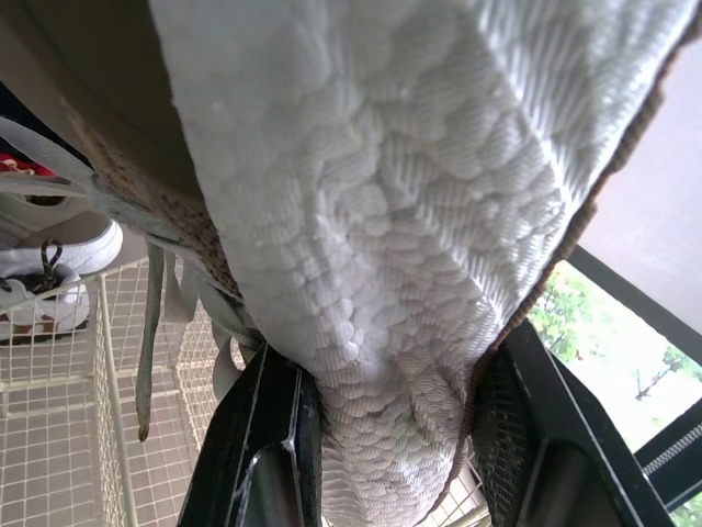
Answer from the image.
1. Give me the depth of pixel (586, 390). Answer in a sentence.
Along the camera's viewing axis, pixel (586, 390) is 6.4 cm out.
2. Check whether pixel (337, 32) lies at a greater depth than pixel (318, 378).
no
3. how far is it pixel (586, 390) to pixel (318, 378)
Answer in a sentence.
The real-world distance between pixel (586, 390) and pixel (318, 378) is approximately 4.2 cm.
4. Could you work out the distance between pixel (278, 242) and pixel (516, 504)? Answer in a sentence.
A straight line from pixel (278, 242) to pixel (516, 504) would be 5.4 cm long.
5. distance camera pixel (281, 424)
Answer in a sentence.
The distance between the camera and pixel (281, 424) comes out to 6.0 cm.
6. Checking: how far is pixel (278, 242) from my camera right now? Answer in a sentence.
Seen from the camera, pixel (278, 242) lies at a depth of 5.6 cm.
